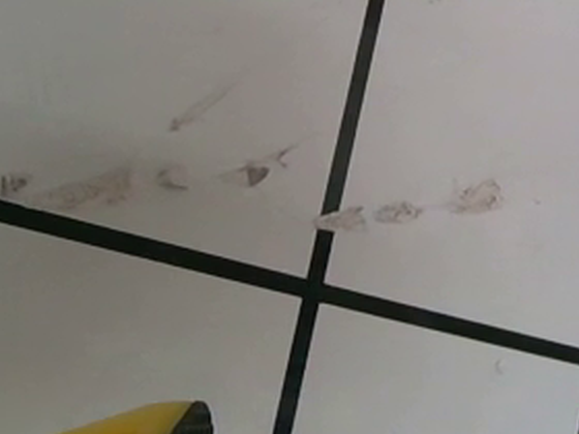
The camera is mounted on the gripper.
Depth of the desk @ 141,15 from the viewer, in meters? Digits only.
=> 0.167
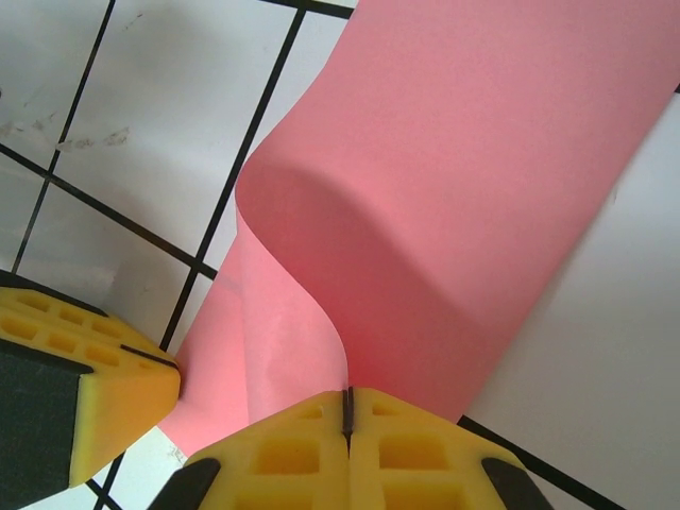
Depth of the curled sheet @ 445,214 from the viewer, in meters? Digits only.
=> 0.120
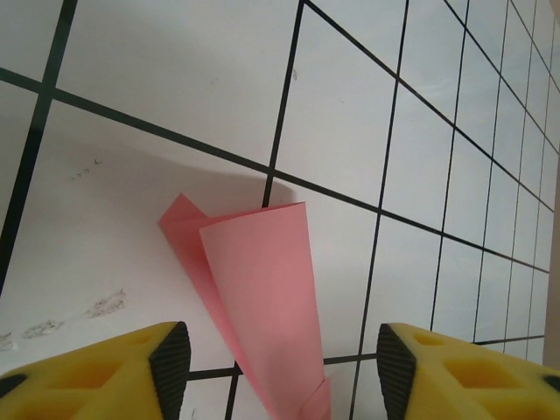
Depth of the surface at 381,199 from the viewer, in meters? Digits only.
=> 0.243
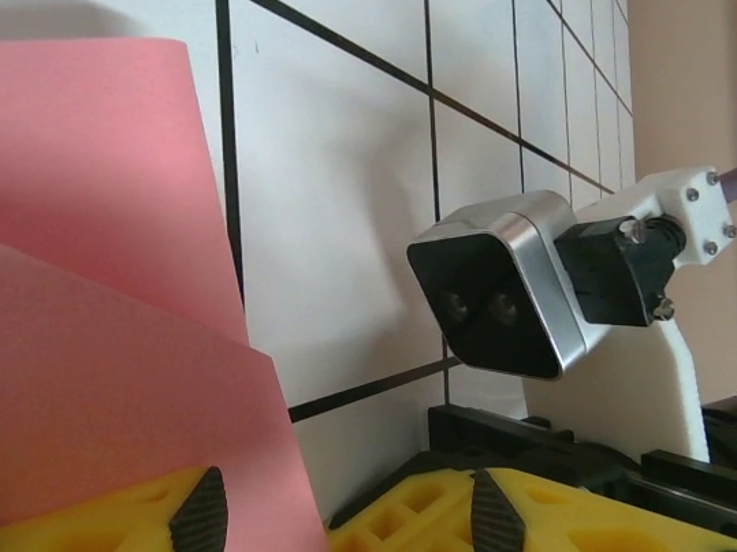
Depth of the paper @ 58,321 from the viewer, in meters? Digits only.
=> 0.074
